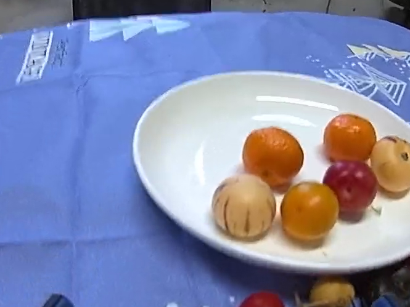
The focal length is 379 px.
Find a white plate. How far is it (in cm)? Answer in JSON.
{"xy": [185, 144], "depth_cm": 31.9}
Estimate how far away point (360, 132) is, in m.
0.298
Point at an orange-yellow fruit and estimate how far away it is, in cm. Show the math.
Position in the image: (310, 210)
Opposite edges: (297, 242), (320, 183)
Size in the image = sqrt((320 - 297)^2 + (242 - 183)^2) = 63 px
Real size: about 4.1 cm
Depth = focal length * real size / size in the image = 379 * 4.1 / 63 = 24.7 cm
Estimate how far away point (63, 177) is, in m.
0.283
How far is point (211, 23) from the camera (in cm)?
57.7
